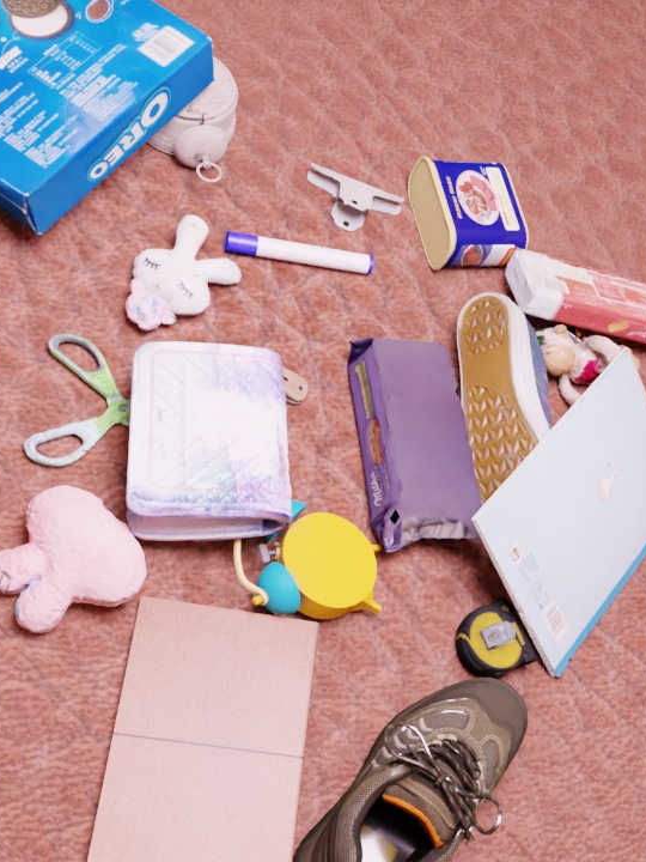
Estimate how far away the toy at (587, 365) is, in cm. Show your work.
Edges: (626, 348), (568, 406)
Actual size: about 8.1 cm
Apparent size = sqrt((626 - 568)^2 + (406 - 348)^2) = 82 px
Focal length: about 1100 px
Distance from the camera = focal length * actual size / apparent size = 1100 * 8.1 / 82 = 108.7 cm
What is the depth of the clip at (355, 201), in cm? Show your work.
Edges: (307, 174), (401, 210)
Actual size: about 10.1 cm
Apparent size = sqrt((401 - 307)^2 + (210 - 174)^2) = 101 px
Distance from the camera = focal length * actual size / apparent size = 1100 * 10.1 / 101 = 110.0 cm
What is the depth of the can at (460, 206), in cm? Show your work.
Edges: (412, 213), (523, 214)
Actual size: about 11.3 cm
Apparent size = sqrt((523 - 412)^2 + (214 - 213)^2) = 111 px
Distance from the camera = focal length * actual size / apparent size = 1100 * 11.3 / 111 = 112.0 cm
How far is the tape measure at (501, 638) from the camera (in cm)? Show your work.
Edges: (457, 656), (524, 626)
Actual size: about 6.2 cm
Apparent size = sqrt((524 - 457)^2 + (656 - 626)^2) = 73 px
Distance from the camera = focal length * actual size / apparent size = 1100 * 6.2 / 73 = 93.4 cm
